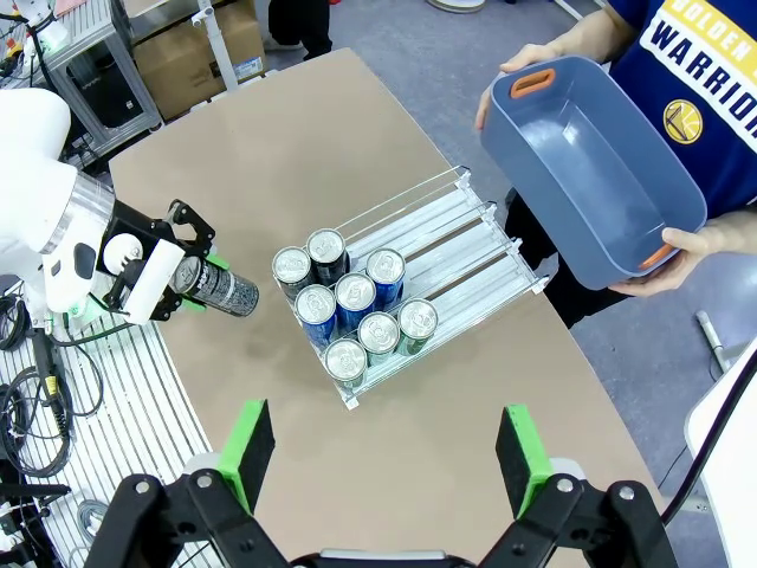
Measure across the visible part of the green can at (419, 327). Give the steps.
True span ≈ 4.4 cm
Edges: (399, 327), (435, 328)
Span in the image = √((435 - 399)² + (328 - 327)²) = 36 px
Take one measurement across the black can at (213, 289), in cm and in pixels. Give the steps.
True span ≈ 4.6 cm
Edges: (207, 305), (223, 270)
Span in the image = √((223 - 207)² + (305 - 270)²) = 38 px
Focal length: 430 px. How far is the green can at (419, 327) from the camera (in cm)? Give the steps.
Distance = focal length · true span / span in the image = 430 · 4.4 / 36 = 52.6 cm
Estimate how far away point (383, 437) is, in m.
0.613
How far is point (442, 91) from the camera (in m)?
1.939
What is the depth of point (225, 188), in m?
0.737
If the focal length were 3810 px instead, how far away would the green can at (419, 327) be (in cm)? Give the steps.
Distance = focal length · true span / span in the image = 3810 · 4.4 / 36 = 465.7 cm
